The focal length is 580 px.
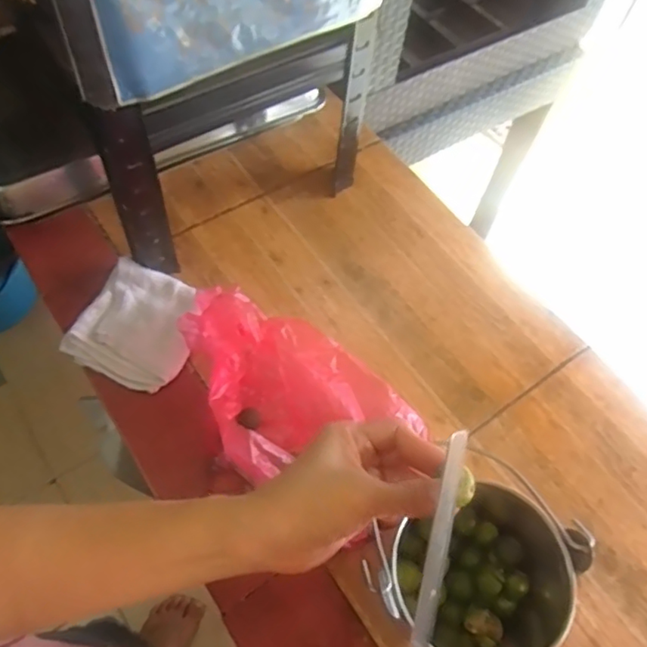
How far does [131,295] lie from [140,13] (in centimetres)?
31.4

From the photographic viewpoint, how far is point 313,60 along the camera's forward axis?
0.581 m

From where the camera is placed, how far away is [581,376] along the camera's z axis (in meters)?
0.660

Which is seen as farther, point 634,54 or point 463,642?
point 634,54

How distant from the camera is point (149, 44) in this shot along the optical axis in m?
0.442

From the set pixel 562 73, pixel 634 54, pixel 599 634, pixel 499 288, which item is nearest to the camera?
pixel 599 634

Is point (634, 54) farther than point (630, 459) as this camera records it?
Yes

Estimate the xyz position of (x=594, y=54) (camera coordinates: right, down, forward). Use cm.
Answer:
(77.2, -76.6, 164.5)

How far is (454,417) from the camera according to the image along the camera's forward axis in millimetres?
628

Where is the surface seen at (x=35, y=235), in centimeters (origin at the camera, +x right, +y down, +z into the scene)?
(-34.0, -10.4, 68.1)

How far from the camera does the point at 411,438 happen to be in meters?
0.373

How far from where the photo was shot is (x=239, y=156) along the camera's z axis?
799 millimetres

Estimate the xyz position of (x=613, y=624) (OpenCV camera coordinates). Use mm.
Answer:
(267, 277, 531)

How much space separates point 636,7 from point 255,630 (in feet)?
5.979

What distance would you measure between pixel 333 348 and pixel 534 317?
266 mm

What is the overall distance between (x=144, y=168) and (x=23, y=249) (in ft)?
0.751

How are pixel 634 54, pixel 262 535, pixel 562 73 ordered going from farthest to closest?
pixel 634 54 > pixel 562 73 > pixel 262 535

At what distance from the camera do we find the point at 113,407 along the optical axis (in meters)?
0.606

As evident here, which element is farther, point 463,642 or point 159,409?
point 159,409

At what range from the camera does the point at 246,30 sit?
1.604ft

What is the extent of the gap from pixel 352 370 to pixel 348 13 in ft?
1.135

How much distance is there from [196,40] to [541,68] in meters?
0.866

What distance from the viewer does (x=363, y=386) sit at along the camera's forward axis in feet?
1.945
